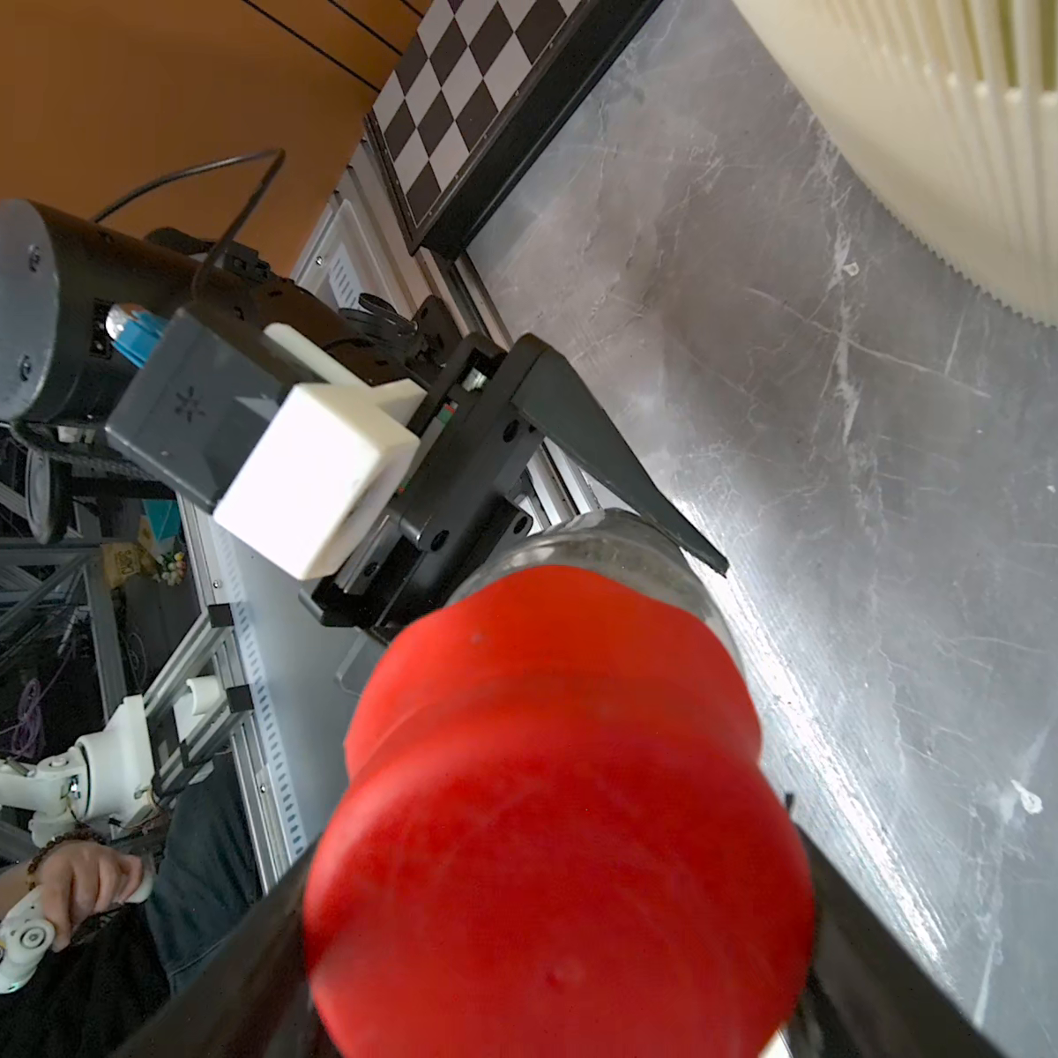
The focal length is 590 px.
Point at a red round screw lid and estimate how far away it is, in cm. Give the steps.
Position in the image: (558, 825)
Opposite edges: (349, 785), (769, 785)
Apparent size = 769 − 349 = 420 px
Actual size ≈ 4.6 cm
Distance = focal length × actual size / apparent size = 590 × 4.6 / 420 = 6.5 cm
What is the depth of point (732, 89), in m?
0.36
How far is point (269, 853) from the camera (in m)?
0.69
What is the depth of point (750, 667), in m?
0.34
